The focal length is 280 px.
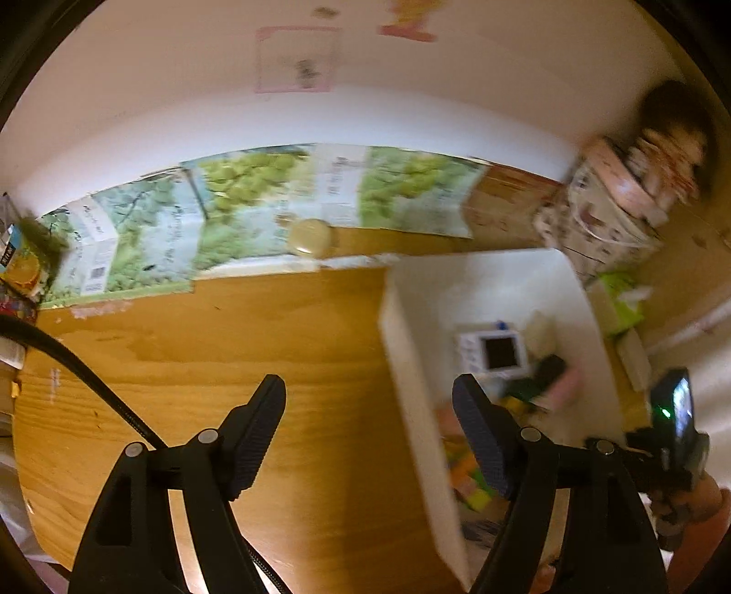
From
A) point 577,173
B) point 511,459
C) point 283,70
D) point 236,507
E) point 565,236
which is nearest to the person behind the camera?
point 511,459

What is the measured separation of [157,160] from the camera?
215 millimetres

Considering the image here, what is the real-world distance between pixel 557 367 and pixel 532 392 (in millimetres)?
69

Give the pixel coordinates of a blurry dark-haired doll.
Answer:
[672, 133]

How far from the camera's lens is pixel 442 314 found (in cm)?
31.0

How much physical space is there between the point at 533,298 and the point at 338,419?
11.50 inches

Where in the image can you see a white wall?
(182, 92)

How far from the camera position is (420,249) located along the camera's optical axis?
0.35 m

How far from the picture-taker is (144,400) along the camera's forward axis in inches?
8.63

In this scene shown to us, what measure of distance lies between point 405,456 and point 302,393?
0.12m

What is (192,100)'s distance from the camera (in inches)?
6.74

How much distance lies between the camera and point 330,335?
28.6 cm

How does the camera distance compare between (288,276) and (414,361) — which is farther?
(288,276)

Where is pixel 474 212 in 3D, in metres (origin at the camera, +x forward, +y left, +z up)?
(0.394, -0.168, 0.144)

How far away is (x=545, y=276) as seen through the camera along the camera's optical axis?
1.008ft

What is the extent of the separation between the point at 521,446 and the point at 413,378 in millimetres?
148

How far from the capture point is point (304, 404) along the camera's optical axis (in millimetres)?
253

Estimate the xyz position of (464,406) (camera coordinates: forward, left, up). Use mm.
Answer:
(97, -37, -38)

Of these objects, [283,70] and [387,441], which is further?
[387,441]

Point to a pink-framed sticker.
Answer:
(297,60)
